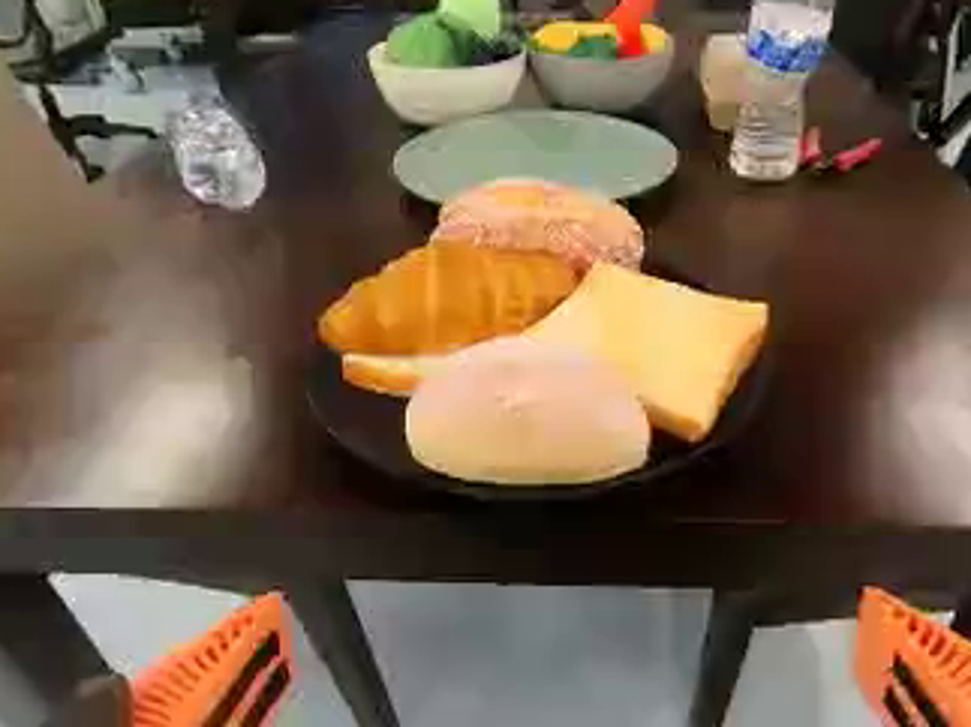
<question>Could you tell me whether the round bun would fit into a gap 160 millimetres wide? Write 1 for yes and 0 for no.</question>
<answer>1</answer>
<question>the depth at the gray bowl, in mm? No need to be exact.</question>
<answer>Maybe 733 millimetres.</answer>
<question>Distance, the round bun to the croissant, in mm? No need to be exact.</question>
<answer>My estimate is 105 millimetres.</answer>
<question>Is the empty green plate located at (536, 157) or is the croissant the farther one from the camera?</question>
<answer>The empty green plate, by depth.</answer>
